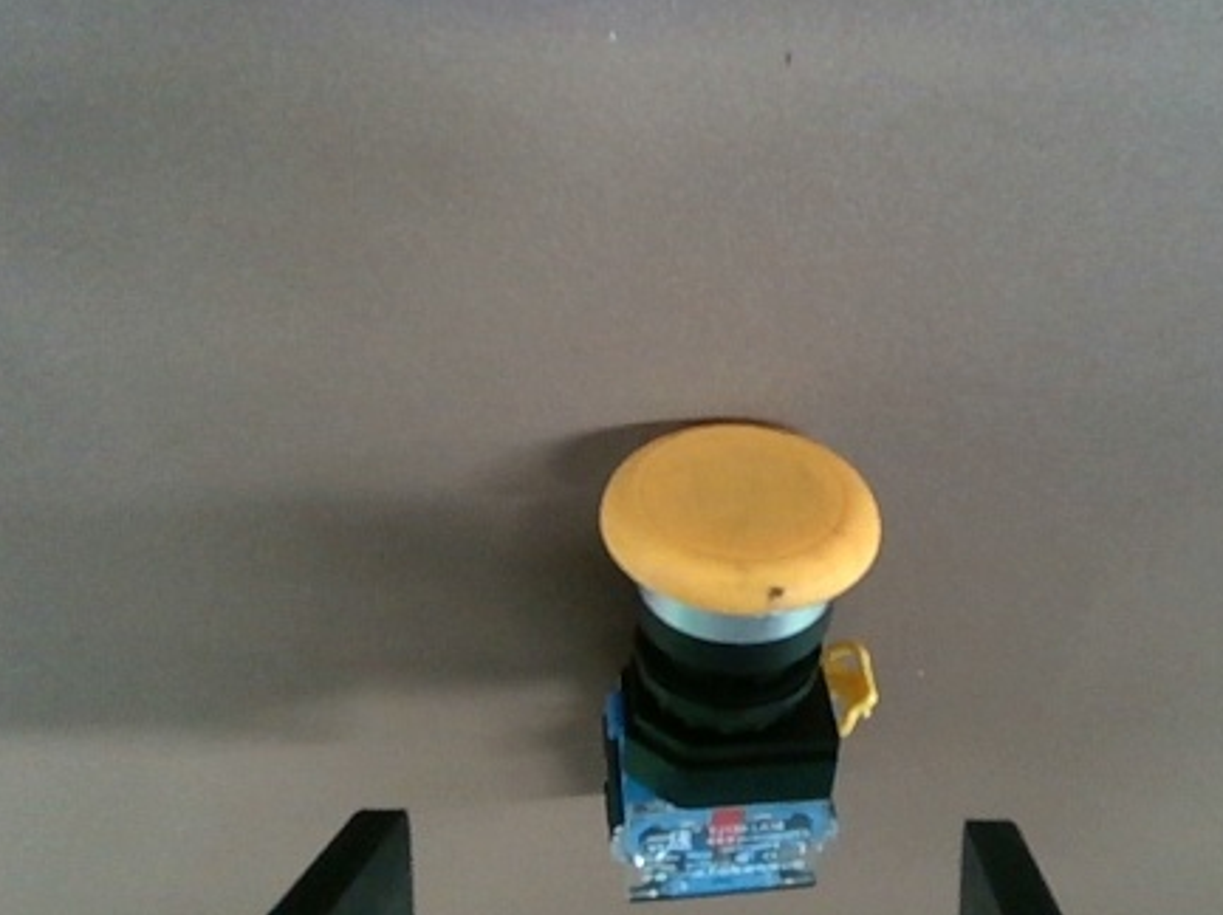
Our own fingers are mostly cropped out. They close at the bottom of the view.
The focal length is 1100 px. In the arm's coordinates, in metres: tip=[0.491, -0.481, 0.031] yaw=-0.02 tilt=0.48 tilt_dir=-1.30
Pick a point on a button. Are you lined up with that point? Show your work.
Button: at (738, 532)
Going straight down, the gripper lands at: (678, 833)
Offset right in the image ≈ 0.011 m
Offset up in the image ≈ 0.055 m
Image right, in the arm's axes = (cos(yaw), sin(yaw)) = (cos(-0.02), sin(-0.02)) = (1.000, -0.020)
Image up, in the arm's axes = (-sin(yaw), cos(yaw)) = (0.020, 1.000)
Move = offset right × image right + offset up × image up = 0.011 × (1.000, -0.020) + 0.055 × (0.020, 1.000) = (0.012, 0.055) m
Target = tip + move = (0.491, -0.481) + (0.012, 0.055) = (0.503, -0.426) m
Length of the move = √(0.012² + 0.055²) = 0.056 m
Lined up (within 0.02 m)? 0.056 ≥ 0.02, so no
